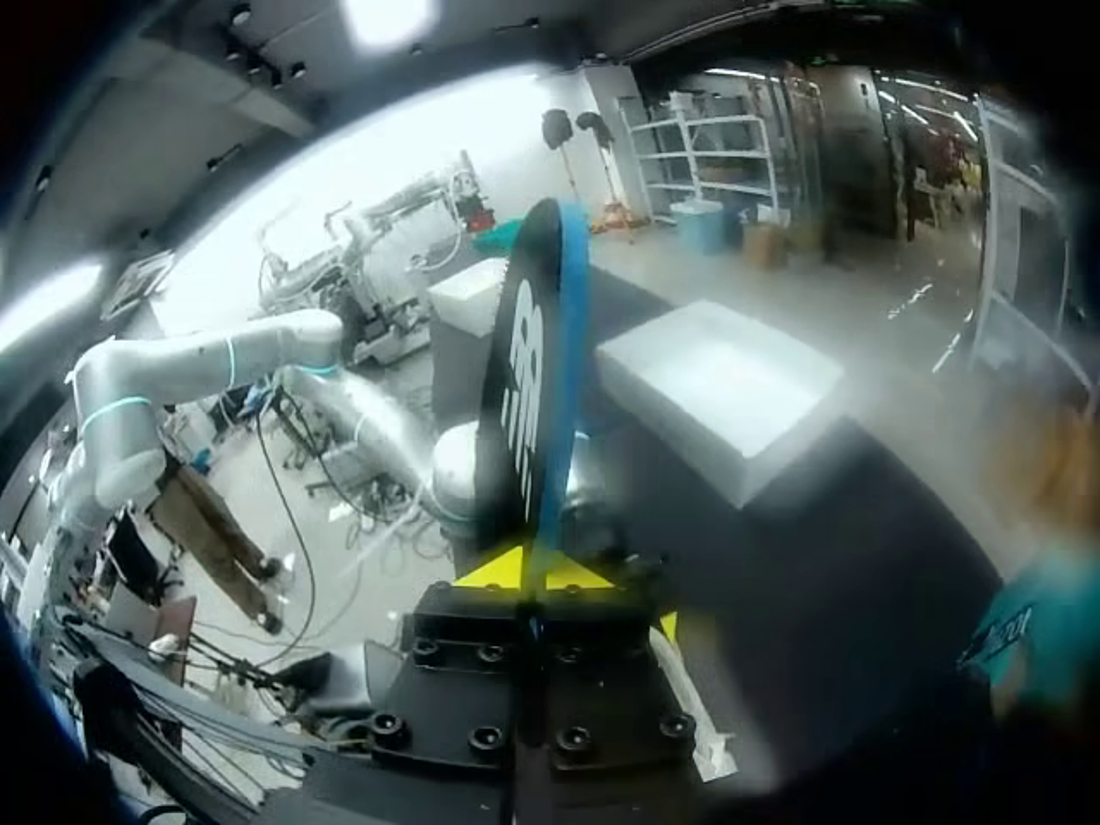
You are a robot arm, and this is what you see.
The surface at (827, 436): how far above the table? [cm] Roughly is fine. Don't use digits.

Zero centimetres

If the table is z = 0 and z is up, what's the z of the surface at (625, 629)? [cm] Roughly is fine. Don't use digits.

Thirty-six centimetres

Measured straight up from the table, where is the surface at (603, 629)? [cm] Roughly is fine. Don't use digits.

Thirty-six centimetres

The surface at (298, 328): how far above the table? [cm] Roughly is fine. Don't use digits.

Thirty-seven centimetres

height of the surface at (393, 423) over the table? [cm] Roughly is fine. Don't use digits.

Nineteen centimetres

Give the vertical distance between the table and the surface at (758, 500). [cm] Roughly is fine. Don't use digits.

Zero centimetres

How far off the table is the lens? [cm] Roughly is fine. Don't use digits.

Forty-five centimetres

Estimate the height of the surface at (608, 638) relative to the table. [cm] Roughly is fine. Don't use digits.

Thirty-six centimetres

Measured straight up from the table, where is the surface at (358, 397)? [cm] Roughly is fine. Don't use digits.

Twenty-two centimetres

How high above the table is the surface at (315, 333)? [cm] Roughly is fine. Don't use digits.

Thirty-four centimetres

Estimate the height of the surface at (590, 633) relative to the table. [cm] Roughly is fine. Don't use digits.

Thirty-six centimetres

